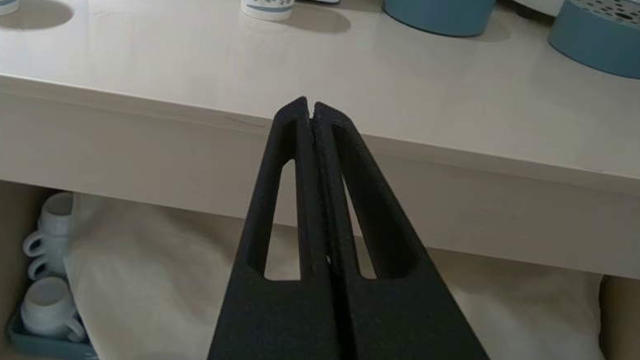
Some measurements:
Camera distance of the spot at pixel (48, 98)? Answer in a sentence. The z-distance from the camera to the spot at pixel (48, 98) is 14.2in.
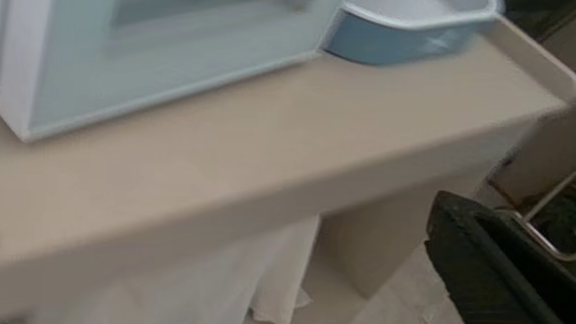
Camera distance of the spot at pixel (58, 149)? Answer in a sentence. The z-distance from the camera to the spot at pixel (58, 149) is 19.6in.
